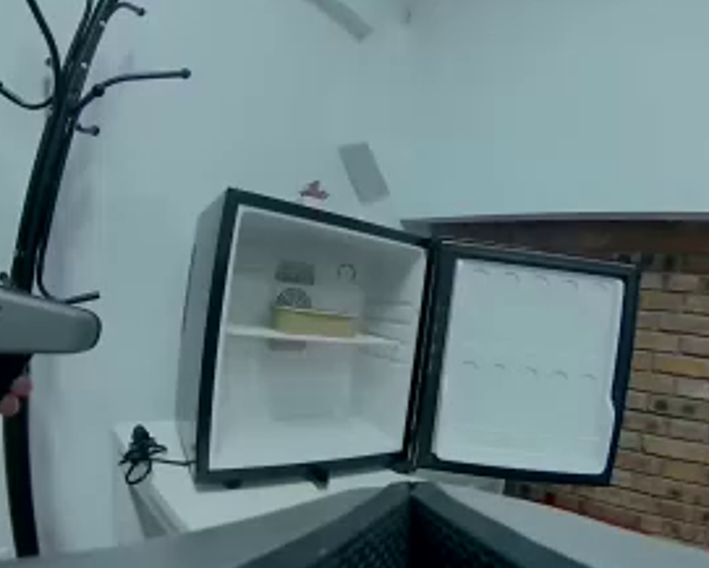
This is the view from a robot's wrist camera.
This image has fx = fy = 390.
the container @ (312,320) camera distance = 27.9 inches
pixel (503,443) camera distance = 26.6 inches
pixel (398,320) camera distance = 31.9 inches
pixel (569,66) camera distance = 39.6 inches
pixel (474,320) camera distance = 28.3 inches
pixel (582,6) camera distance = 38.7 inches
